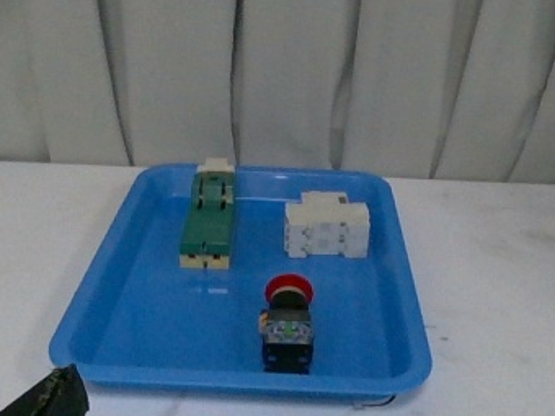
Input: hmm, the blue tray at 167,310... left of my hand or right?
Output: left
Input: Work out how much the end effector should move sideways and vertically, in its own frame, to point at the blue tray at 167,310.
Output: 0.098 meters left, 0.244 meters down
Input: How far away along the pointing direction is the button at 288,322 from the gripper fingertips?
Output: 0.296 meters
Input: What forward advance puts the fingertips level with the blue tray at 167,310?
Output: 0.349 meters
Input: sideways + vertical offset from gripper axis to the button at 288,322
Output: 0.002 meters left, 0.215 meters down
